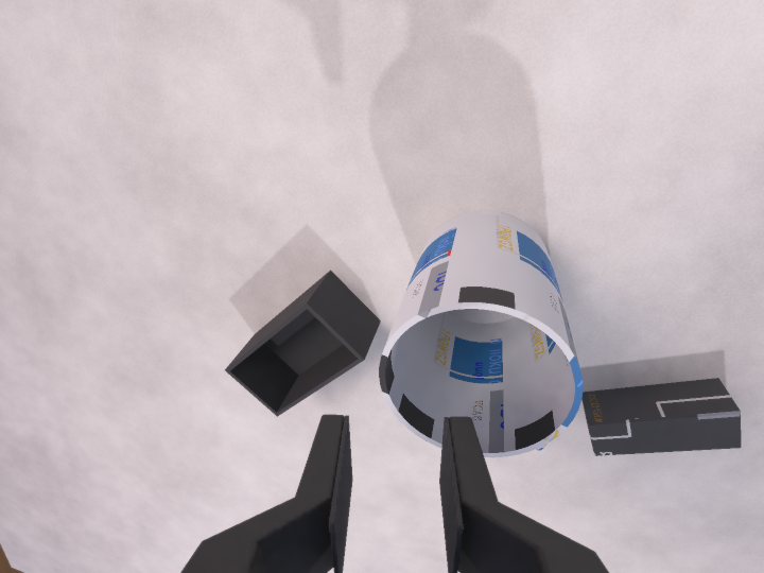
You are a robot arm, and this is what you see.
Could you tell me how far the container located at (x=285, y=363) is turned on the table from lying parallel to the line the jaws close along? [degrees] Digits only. 43
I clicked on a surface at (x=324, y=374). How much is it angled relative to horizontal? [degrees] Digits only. 90
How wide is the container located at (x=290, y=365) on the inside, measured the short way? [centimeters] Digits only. 3.3
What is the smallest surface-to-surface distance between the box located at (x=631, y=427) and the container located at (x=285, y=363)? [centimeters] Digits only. 10.6
